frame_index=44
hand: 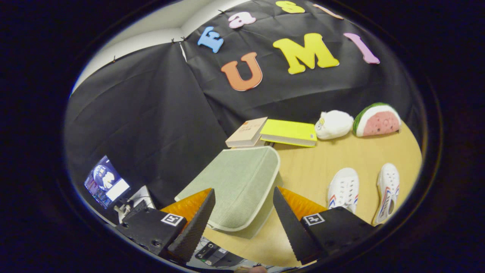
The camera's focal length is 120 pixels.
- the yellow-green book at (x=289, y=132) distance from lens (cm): 53.9
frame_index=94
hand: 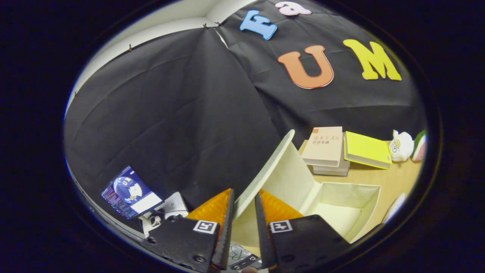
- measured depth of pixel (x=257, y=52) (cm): 69.7
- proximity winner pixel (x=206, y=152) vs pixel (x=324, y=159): pixel (x=324, y=159)
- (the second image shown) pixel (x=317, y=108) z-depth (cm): 67.6
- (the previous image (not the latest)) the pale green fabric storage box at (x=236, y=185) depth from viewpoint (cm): 24.5
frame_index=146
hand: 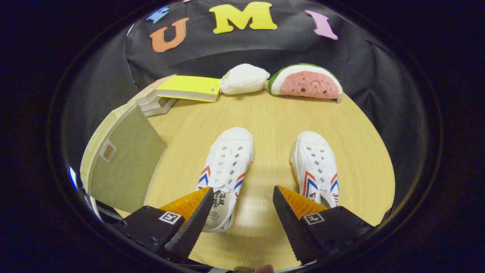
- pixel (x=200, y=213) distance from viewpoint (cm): 9.0
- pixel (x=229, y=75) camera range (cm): 39.8
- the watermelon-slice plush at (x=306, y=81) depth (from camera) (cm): 34.2
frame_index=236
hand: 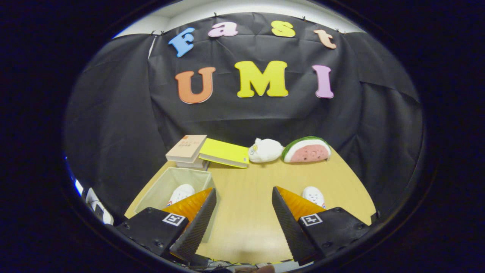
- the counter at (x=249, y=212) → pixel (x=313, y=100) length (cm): 89.1
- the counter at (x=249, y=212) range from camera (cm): 37.3
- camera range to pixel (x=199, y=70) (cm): 73.3
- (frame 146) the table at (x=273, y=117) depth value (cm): 35.1
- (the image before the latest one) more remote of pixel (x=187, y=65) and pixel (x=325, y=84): pixel (x=187, y=65)
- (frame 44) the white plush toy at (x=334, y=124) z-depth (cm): 43.1
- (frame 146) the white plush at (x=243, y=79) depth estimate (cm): 38.7
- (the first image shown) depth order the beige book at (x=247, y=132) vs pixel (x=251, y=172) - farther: beige book at (x=247, y=132)
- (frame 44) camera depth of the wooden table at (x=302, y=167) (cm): 41.7
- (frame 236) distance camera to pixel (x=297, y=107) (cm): 79.5
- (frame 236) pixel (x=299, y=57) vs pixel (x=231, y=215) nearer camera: pixel (x=231, y=215)
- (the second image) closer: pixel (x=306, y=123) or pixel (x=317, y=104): pixel (x=317, y=104)
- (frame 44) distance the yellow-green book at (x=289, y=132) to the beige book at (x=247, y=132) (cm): 20.9
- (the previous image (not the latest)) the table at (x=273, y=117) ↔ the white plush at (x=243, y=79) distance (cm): 19.7
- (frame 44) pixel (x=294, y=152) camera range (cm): 51.8
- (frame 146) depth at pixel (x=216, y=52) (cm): 49.5
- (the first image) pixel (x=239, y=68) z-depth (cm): 78.5
